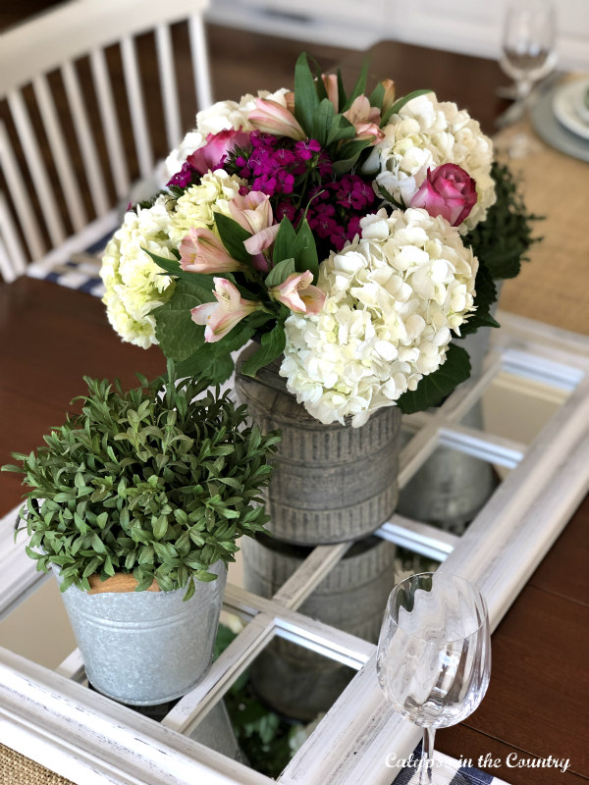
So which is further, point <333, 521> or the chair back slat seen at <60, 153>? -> chair back slat seen at <60, 153>
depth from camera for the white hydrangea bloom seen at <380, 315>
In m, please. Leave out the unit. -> 1.17
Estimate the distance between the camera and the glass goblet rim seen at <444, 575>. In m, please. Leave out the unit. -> 1.18
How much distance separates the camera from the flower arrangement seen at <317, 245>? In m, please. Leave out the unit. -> 1.22
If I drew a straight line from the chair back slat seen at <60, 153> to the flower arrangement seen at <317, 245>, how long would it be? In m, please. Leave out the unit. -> 1.01
